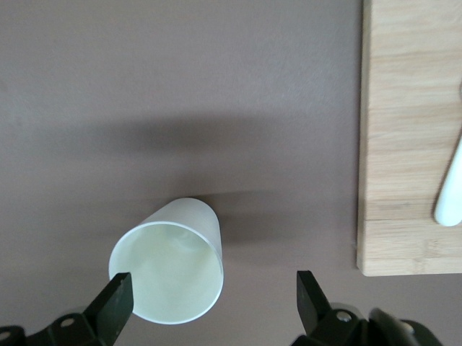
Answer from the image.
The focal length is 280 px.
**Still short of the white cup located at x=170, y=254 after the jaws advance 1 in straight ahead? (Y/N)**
Y

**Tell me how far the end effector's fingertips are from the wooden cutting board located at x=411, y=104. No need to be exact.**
19 cm

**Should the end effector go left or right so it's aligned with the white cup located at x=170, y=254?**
left

